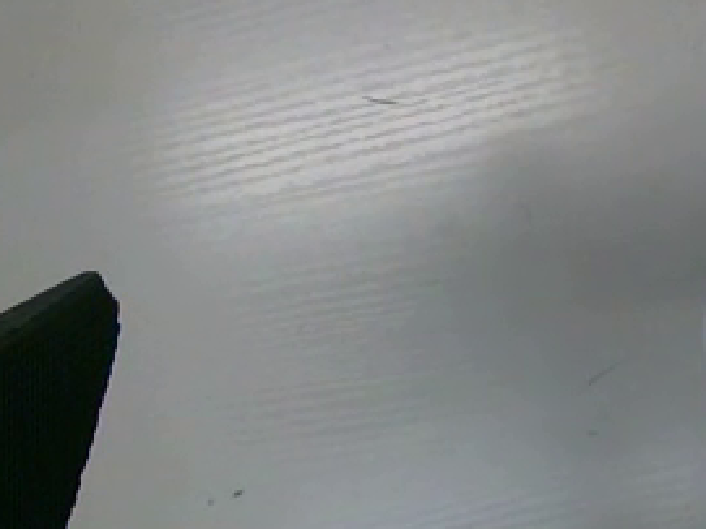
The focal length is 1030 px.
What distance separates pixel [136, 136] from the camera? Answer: about 387 mm
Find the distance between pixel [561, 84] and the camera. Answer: about 362 mm
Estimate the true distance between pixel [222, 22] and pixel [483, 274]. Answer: about 134 mm
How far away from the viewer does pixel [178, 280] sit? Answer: about 391 mm
